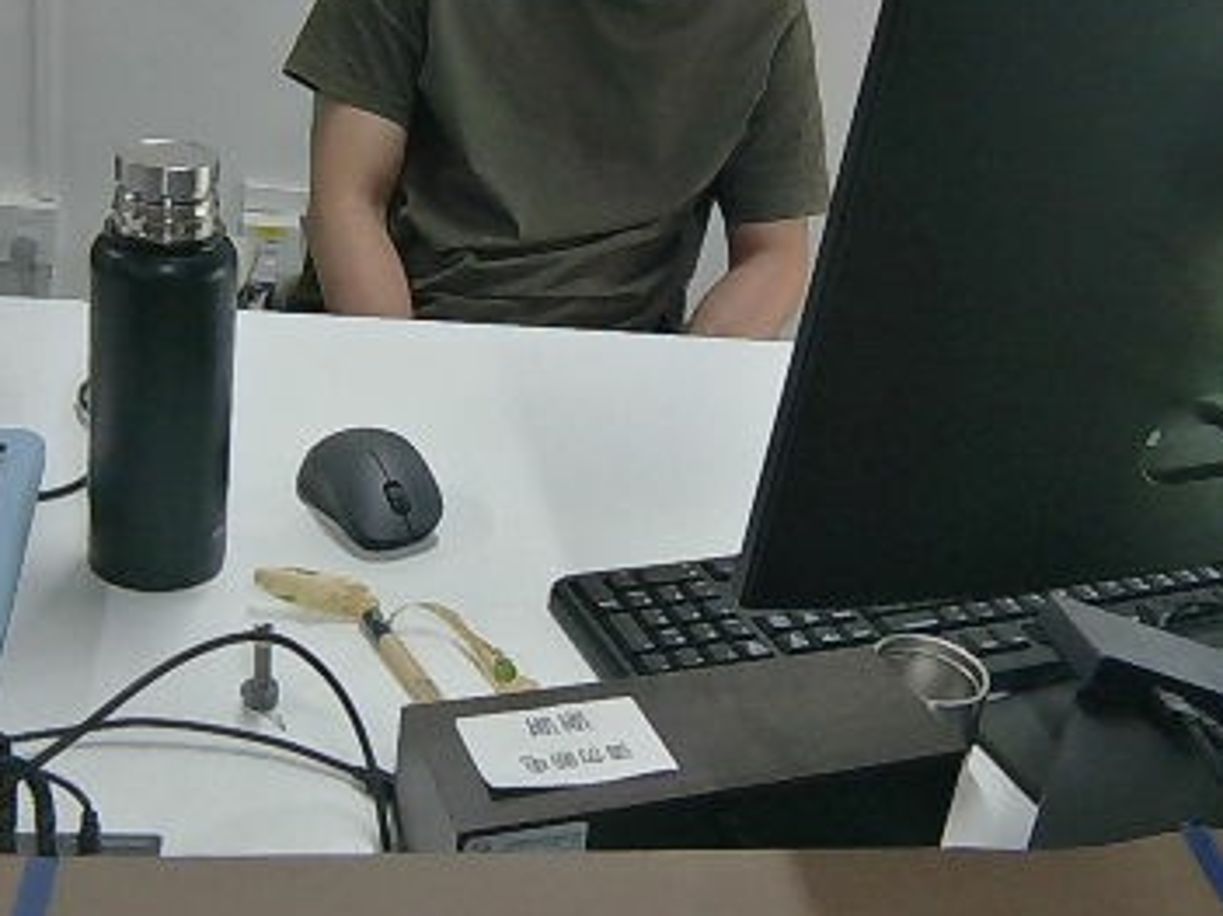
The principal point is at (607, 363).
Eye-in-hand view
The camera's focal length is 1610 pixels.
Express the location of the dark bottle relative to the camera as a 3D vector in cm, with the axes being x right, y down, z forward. [-21.0, -4.6, 76.6]
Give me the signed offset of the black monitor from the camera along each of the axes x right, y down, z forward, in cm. [20.9, -10.8, 58.1]
